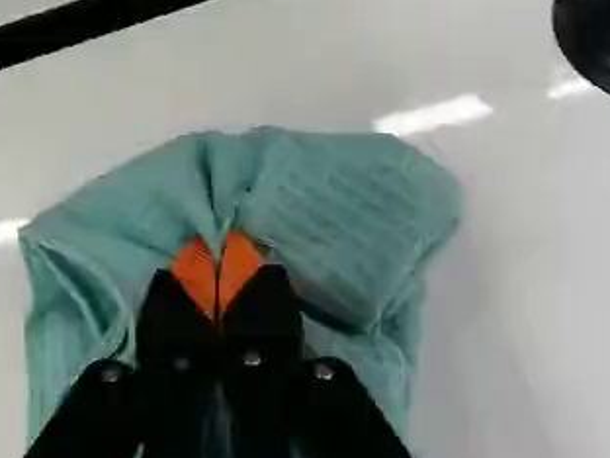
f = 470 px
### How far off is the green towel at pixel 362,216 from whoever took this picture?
Roughly 7.6 inches.

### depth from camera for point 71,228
Roughly 7.0 inches.

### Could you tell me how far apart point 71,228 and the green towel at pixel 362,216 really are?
Roughly 4.6 inches.

